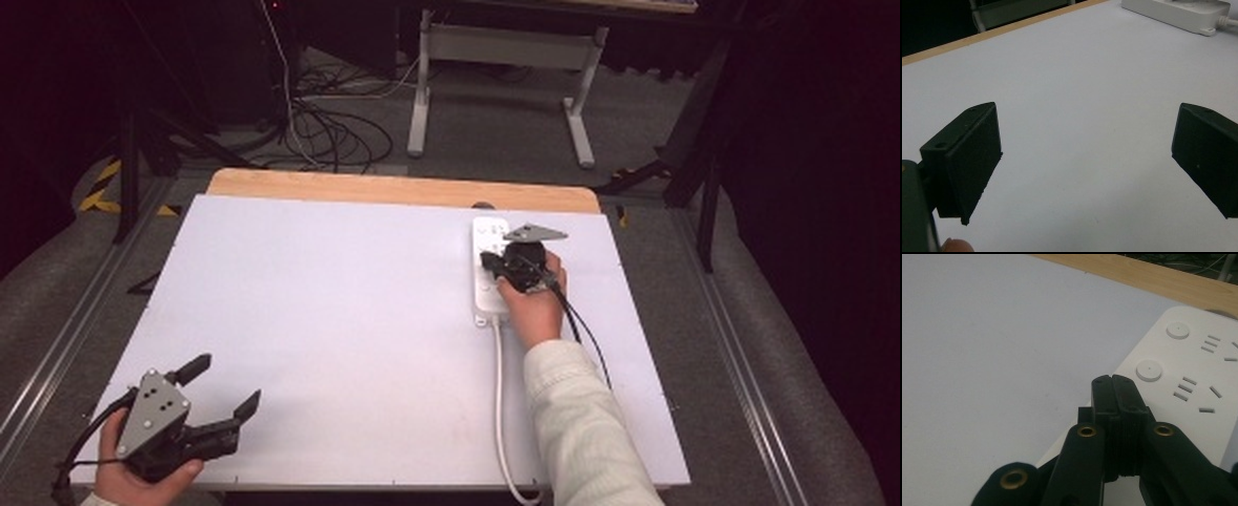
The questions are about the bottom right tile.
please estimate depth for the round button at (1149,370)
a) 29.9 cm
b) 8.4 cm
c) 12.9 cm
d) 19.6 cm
c
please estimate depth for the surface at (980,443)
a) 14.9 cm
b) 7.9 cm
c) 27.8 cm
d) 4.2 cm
a
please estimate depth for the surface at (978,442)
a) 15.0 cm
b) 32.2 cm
a
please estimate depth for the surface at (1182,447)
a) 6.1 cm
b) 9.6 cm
a
